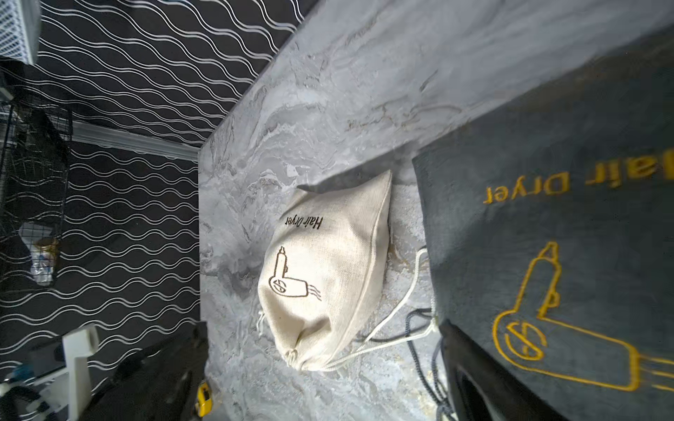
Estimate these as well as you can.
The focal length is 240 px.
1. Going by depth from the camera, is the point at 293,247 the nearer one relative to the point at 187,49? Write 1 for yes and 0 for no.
1
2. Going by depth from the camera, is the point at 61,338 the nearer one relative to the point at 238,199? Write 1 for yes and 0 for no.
1
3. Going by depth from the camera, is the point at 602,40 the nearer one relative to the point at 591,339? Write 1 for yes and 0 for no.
0
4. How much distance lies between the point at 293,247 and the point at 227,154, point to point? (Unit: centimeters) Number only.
42.2
